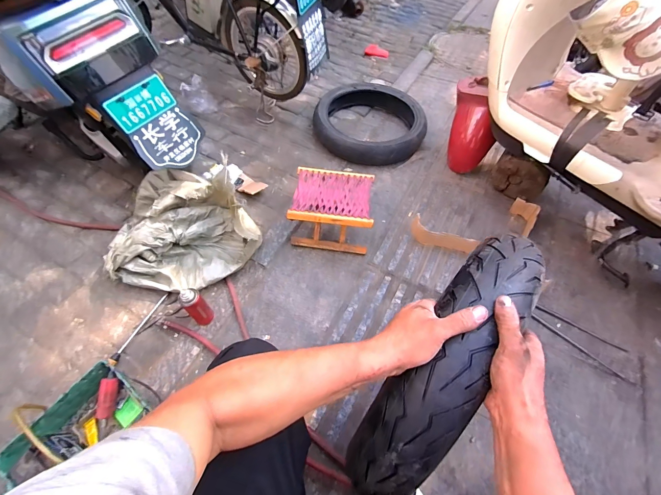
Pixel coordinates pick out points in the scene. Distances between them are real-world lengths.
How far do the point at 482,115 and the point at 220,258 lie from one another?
4.002 feet

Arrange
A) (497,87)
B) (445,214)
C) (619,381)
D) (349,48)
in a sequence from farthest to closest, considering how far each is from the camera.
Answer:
(349,48) > (445,214) > (497,87) > (619,381)

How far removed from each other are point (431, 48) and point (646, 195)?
6.462 feet

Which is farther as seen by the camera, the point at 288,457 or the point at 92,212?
the point at 92,212

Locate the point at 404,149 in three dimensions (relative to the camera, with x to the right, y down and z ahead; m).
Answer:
(0.346, -0.461, 1.436)

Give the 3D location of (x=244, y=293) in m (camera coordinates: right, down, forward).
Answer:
(-0.298, 0.159, 1.067)

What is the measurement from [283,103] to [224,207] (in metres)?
0.864

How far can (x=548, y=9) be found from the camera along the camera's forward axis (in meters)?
0.934

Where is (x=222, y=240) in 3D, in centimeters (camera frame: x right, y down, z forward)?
(-40.1, -2.6, 113.5)

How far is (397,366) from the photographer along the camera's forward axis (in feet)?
1.250

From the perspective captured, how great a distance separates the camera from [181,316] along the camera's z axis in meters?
1.022

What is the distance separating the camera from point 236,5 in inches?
51.08

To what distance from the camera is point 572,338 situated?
1030 millimetres

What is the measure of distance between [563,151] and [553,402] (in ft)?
2.648

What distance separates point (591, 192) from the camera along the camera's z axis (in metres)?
1.046

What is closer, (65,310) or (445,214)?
(65,310)

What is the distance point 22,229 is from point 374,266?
53.37 inches

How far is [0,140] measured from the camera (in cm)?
139.2

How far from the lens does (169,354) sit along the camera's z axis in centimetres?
94.8

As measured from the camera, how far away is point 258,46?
135.5 cm

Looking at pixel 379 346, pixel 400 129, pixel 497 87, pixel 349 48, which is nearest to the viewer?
pixel 379 346

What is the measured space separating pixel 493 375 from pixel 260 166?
1320 mm

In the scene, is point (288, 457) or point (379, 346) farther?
point (288, 457)
